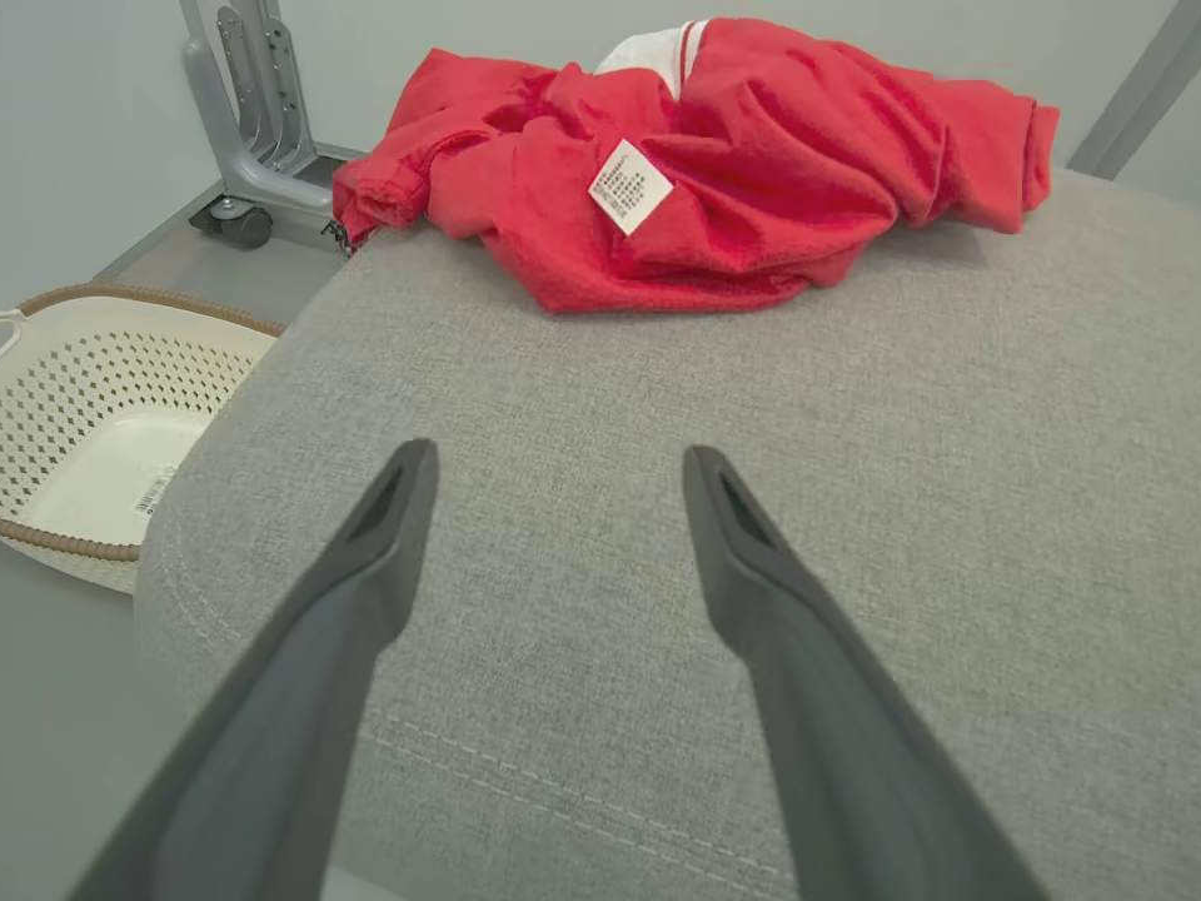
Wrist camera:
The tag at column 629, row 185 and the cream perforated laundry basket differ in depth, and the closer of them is the tag.
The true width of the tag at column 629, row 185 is 0.024 meters.
